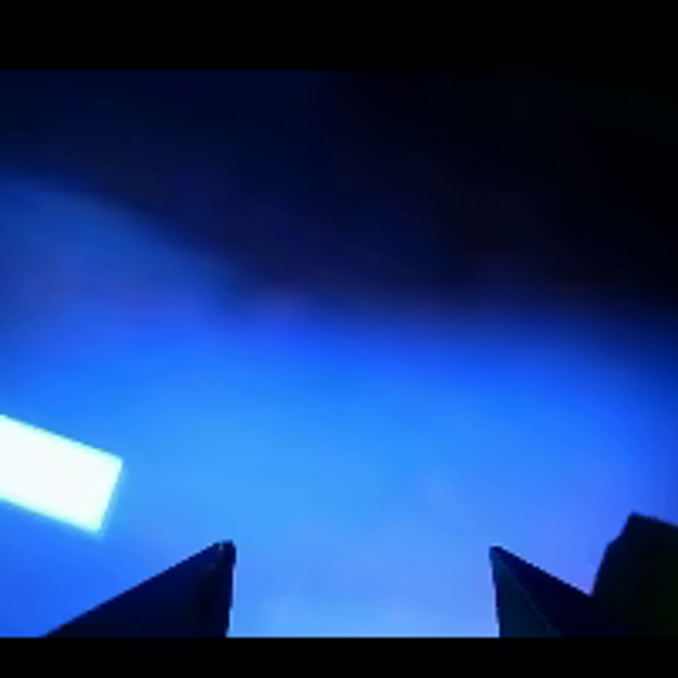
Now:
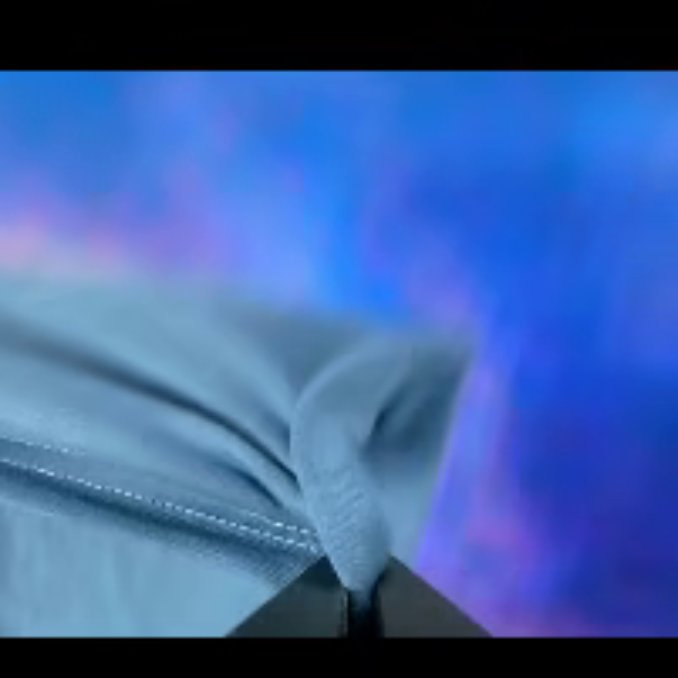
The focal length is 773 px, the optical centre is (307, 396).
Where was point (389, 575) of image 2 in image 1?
on the gripper
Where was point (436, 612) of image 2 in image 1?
on the gripper
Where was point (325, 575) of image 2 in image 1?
on the gripper
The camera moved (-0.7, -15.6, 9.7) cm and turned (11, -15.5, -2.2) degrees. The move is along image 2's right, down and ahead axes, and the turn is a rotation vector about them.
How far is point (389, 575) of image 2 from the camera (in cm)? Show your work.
In image 1: it moves with the camera, so can't triangulate
Estimated depth ≈ 16.8 cm
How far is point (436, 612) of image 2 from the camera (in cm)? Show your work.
In image 1: it moves with the camera, so can't triangulate
Estimated depth ≈ 14.7 cm
